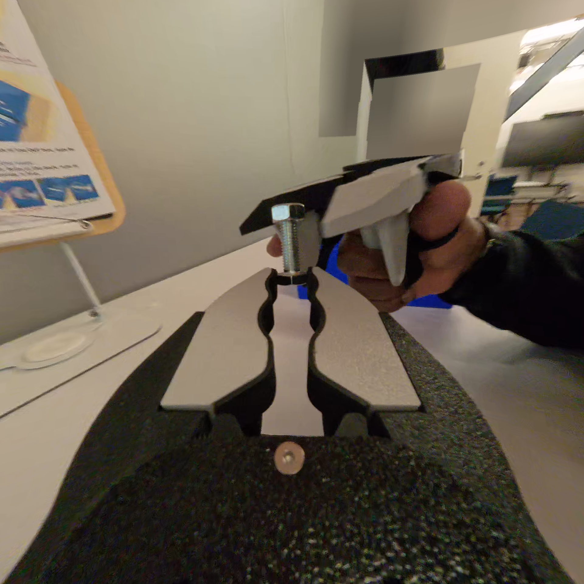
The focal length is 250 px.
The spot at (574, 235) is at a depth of 25 inches.
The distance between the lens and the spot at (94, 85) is 17 inches.
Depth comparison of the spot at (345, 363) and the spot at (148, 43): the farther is the spot at (148, 43).
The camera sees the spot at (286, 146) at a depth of 39 inches.
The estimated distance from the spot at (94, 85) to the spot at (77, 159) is 7 inches.
